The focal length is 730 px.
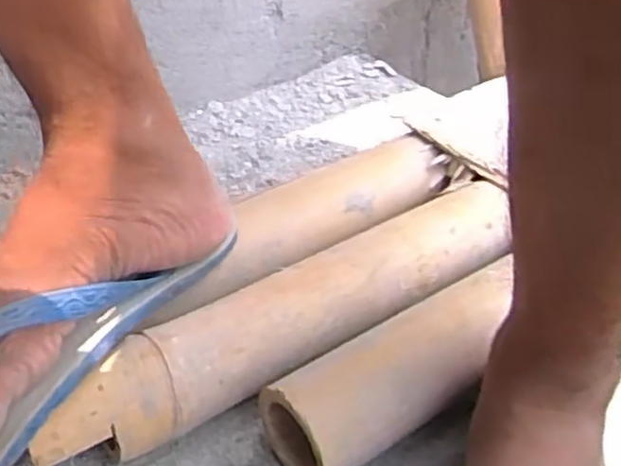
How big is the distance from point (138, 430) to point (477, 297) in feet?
0.69

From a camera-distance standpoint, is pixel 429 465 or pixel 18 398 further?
pixel 429 465

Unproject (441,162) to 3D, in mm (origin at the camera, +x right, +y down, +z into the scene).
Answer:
(105, -57, 587)

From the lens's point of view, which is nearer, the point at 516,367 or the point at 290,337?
the point at 516,367

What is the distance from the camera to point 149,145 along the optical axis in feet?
1.32

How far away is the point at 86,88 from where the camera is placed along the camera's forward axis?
0.38 meters

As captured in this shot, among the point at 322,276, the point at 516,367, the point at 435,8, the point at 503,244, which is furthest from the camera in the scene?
the point at 435,8

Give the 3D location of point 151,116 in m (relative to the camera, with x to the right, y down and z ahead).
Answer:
(-0.087, -0.064, 0.400)

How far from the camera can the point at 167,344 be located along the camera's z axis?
16.44 inches

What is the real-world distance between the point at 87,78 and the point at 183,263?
0.12 meters

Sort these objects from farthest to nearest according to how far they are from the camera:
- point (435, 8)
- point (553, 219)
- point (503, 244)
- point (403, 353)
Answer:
point (435, 8)
point (503, 244)
point (403, 353)
point (553, 219)

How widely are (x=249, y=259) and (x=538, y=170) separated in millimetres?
271

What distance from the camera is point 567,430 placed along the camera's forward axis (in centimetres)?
35.6

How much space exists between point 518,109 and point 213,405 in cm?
24.3

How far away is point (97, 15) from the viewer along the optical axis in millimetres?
360

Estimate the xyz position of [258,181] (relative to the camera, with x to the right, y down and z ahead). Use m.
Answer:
(-0.046, -0.046, 0.652)

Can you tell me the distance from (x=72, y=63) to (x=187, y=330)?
0.528 ft

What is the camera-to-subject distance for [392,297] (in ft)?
1.58

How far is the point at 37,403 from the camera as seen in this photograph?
0.36 meters

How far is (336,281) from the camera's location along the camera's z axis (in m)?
0.46

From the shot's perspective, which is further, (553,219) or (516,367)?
(516,367)

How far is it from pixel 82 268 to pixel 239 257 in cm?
14.4

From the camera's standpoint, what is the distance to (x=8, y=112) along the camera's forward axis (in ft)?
2.02
